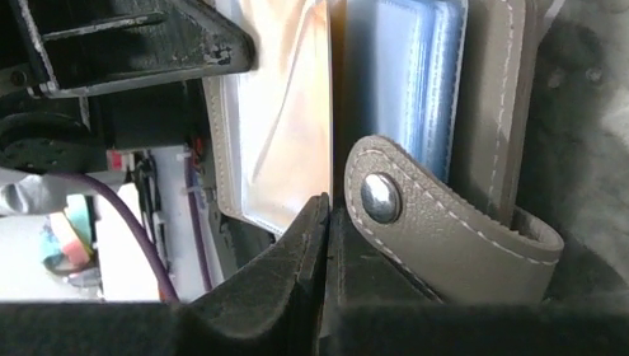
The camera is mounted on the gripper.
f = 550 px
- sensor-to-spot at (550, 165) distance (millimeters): 105
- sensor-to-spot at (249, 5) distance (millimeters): 187
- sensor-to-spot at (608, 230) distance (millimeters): 95
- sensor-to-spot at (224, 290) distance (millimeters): 88
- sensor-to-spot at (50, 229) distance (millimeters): 3174
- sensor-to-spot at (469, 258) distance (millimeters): 98
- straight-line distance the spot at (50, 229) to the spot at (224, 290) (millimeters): 3417
